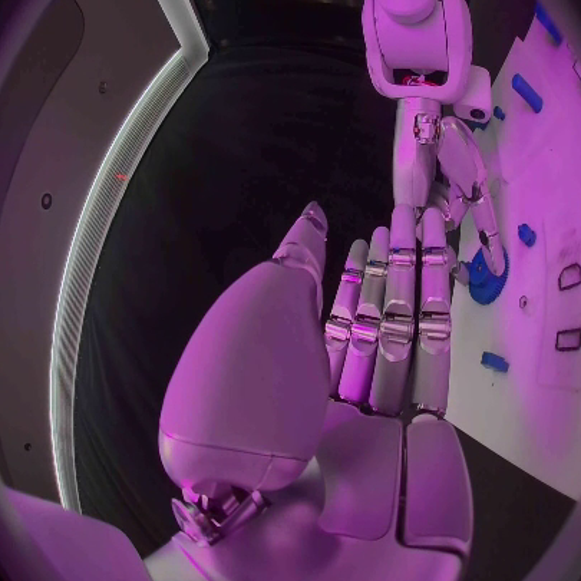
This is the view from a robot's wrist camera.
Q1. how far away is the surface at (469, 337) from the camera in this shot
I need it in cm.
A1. Approximately 18.2 centimetres.

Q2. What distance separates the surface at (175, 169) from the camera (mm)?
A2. Roughly 886 millimetres.

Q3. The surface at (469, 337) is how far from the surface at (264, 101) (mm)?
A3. It's about 1116 millimetres.

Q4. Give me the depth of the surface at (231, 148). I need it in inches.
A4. The depth is 31.6 inches.

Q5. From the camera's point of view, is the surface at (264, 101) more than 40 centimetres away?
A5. Yes

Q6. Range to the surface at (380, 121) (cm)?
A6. That's 64.1 centimetres.

